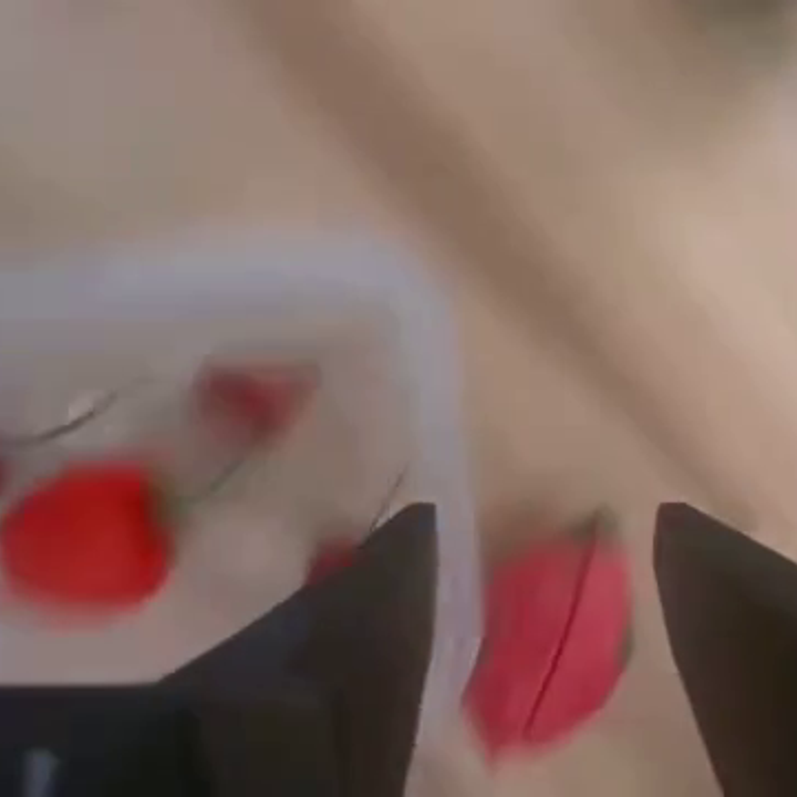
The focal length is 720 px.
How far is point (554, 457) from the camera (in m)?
0.238
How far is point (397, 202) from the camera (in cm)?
22.1
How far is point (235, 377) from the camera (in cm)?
21.0
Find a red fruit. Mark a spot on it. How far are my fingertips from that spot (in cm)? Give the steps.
Where the fingertips would meet: at (558, 526), depth ≈ 10.9 cm
Red fruit: at (83, 534), depth ≈ 17.5 cm
Forward = object depth − fingertip depth = 17.5 − 10.9 = 6.6 cm
Right of the fingertips ≈ -11.0 cm
Down from the fingertips ≈ 1.3 cm
Distance = √(forward² + right² + down²) = √(6.6² + (-11.0)² + 1.3²) = 12.9 cm
